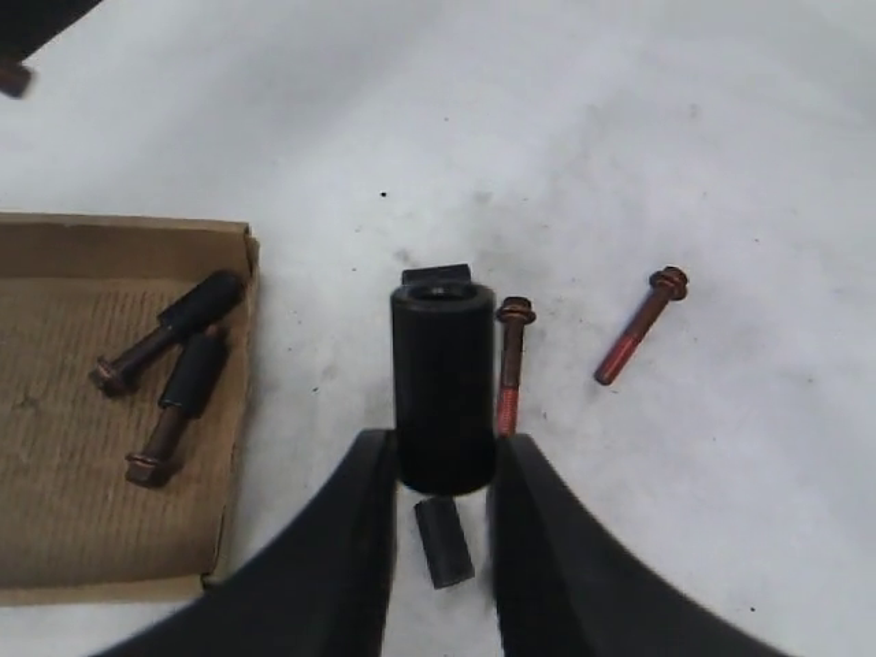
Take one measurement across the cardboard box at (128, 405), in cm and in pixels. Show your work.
True size ≈ 15.0 cm
Edges: (128, 218), (128, 597)
Size in pixels = 597 - 218 = 379 px
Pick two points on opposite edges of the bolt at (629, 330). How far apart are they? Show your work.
True size ≈ 6.8 cm
Edges: (595, 371), (681, 271)
Size in pixels = √((681 - 595)² + (371 - 271)²) = 132 px
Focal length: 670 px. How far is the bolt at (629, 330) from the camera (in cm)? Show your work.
Distance from the camera = focal length · true size / size in pixels = 670 · 6.8 / 132 = 34.5 cm
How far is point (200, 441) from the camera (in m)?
0.29
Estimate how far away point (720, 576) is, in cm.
28.7
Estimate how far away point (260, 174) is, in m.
0.36
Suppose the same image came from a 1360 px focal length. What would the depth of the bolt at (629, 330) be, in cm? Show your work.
Distance from the camera = focal length · true size / size in pixels = 1360 · 6.8 / 132 = 70.1 cm
